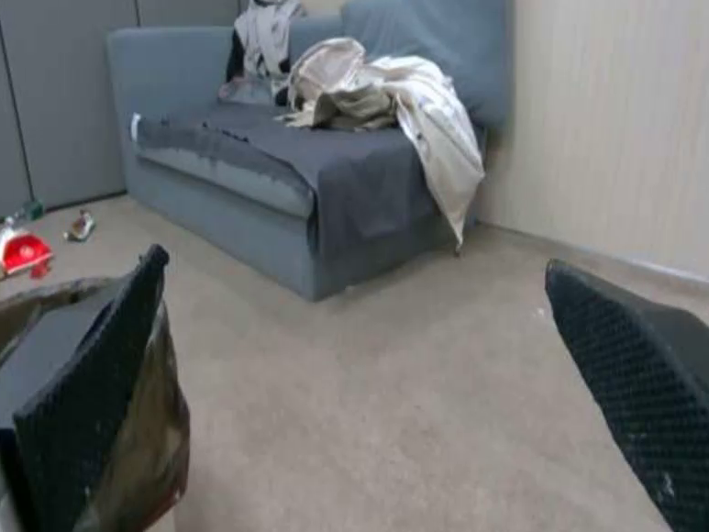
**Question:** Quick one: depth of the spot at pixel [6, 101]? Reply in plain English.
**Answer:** It's 1.60 meters away.

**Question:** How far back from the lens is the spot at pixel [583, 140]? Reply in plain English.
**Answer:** I'd estimate 1.29 meters.

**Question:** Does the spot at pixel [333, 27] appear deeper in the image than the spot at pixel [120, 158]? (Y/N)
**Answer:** N.

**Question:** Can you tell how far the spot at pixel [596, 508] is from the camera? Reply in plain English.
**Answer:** I'd say 0.61 meters.

